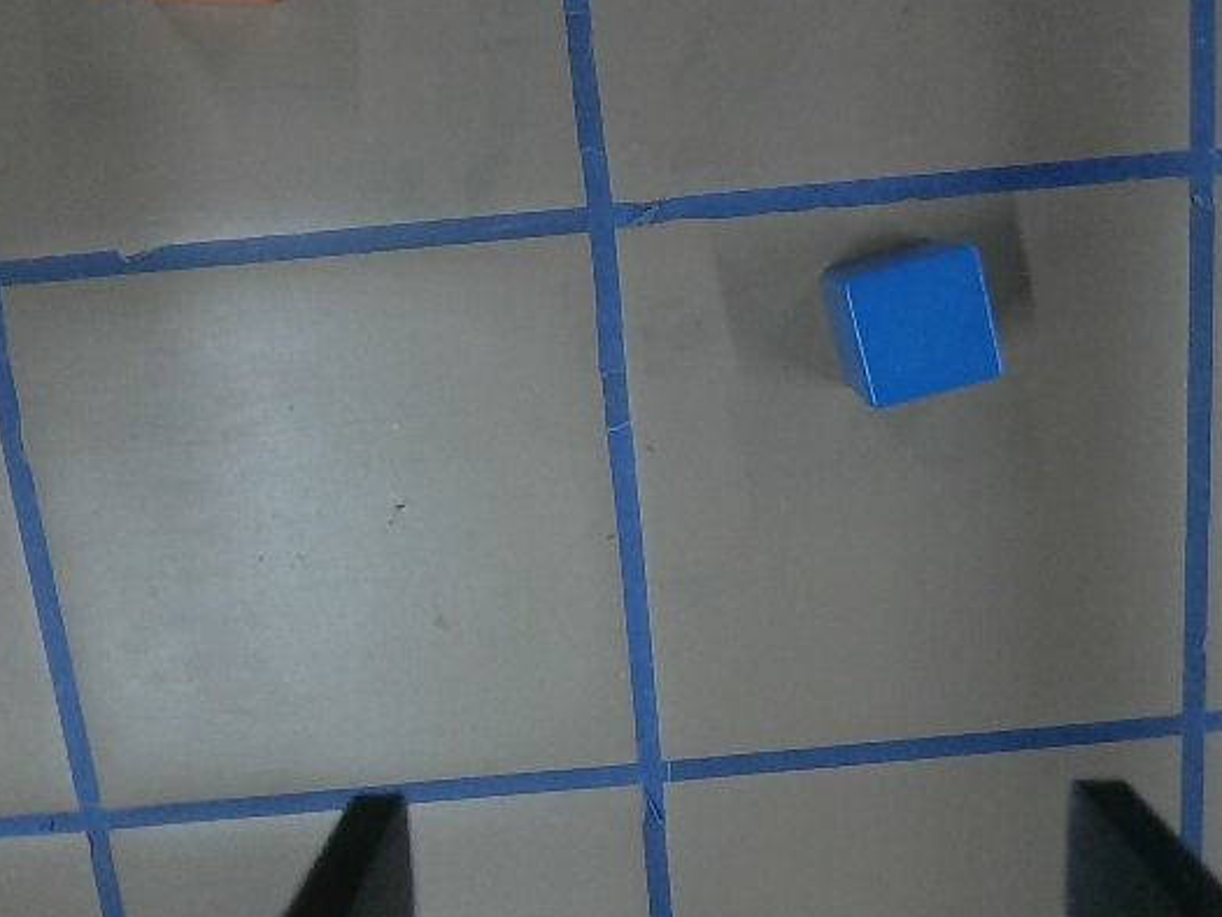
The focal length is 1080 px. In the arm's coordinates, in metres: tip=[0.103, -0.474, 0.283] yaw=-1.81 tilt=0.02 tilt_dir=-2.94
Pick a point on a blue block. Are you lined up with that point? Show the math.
Blue block: pixel (908, 310)
Where the gripper would land: (676, 470)
Gap right in the image ≈ 0.082 m
Gap up in the image ≈ 0.065 m
Image right, in the arm's axes = (cos(yaw), sin(yaw)) = (cos(-1.81), sin(-1.81)) = (-0.237, -0.972)
Image up, in the arm's axes = (-sin(yaw), cos(yaw)) = (0.972, -0.237)
Move = gap right × image right + gap up × image up = 0.082 × (-0.237, -0.972) + 0.065 × (0.972, -0.237) = (0.044, -0.095) m
Goal = tip + move = (0.103, -0.474) + (0.044, -0.095) = (0.147, -0.569) m
Distance to move = √(0.044² + (-0.095)²) = 0.105 m
Lined up (within 0.02 m)? 0.105 ≥ 0.02, so no
